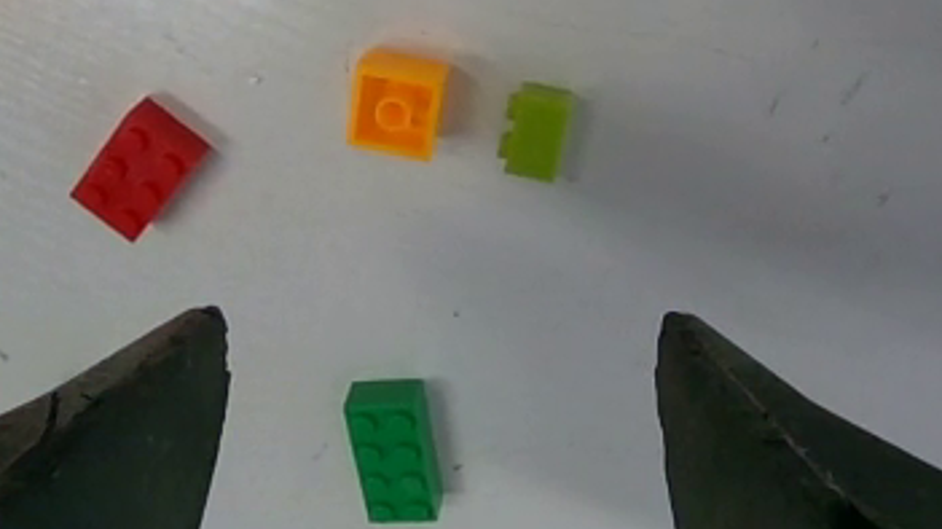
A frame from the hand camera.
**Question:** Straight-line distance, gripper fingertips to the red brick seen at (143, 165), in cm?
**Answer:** 8.4 cm

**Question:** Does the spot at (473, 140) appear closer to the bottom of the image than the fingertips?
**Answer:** no

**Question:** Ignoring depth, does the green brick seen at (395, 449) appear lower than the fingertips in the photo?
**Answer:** yes

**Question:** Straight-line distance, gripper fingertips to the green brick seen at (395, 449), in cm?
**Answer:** 8.3 cm

